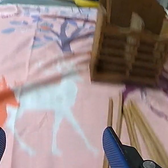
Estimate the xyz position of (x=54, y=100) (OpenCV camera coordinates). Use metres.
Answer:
(-0.049, 0.027, 0.286)

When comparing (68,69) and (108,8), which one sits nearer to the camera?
(108,8)

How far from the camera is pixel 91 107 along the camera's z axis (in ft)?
0.95

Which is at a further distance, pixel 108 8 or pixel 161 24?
pixel 161 24

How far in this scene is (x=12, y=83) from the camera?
295 millimetres

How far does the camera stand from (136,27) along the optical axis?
29.5cm

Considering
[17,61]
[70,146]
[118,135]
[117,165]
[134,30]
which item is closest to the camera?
[117,165]

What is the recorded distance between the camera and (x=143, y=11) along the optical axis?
312mm

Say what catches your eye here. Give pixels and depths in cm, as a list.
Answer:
- wooden holder (133, 50): 30.6 cm

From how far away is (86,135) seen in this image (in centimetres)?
24.7

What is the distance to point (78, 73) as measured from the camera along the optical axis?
1.146ft

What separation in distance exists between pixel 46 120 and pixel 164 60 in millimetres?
247

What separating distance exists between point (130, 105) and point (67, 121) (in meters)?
0.12

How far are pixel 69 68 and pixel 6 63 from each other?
0.13 metres

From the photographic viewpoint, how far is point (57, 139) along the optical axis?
0.763 feet

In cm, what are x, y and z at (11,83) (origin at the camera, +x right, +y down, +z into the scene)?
(-12.7, -0.1, 29.3)

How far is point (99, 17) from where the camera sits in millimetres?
297

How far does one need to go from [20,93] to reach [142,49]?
22.7 cm
